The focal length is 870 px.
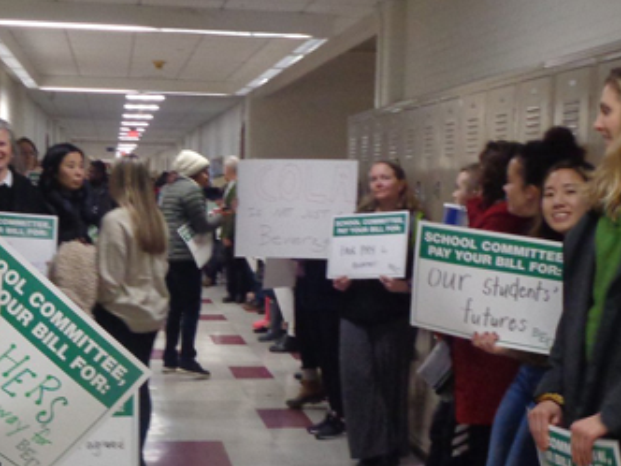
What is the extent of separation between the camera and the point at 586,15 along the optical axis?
4.79 meters

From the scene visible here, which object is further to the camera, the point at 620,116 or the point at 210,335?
the point at 210,335

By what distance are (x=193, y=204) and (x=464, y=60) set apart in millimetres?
2431

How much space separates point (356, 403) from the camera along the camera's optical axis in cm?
416

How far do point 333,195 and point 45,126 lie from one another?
62.0 feet

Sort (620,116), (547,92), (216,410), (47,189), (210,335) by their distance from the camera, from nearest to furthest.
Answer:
(620,116)
(547,92)
(47,189)
(216,410)
(210,335)

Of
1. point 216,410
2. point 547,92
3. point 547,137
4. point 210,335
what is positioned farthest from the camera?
point 210,335

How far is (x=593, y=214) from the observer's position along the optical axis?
2279 mm

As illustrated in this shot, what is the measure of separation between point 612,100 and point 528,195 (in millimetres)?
891

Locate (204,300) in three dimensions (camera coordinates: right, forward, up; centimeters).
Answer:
(-125, 1028, -80)

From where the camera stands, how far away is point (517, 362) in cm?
301

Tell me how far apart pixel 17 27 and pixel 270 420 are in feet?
20.3

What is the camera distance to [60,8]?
837 centimetres

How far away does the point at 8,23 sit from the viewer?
346 inches

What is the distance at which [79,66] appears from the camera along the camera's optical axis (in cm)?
1308

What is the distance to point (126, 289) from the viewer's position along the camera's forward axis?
371 cm

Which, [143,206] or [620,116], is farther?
[143,206]

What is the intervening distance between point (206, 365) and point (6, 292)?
4.85 meters

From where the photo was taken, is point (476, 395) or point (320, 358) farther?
point (320, 358)

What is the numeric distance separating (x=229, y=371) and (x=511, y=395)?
155 inches

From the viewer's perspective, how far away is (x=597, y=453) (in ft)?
6.79

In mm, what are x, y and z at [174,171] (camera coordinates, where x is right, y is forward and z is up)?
(-986, 6292, 449)

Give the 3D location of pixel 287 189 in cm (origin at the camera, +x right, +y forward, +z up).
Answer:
(-13, 468, 23)
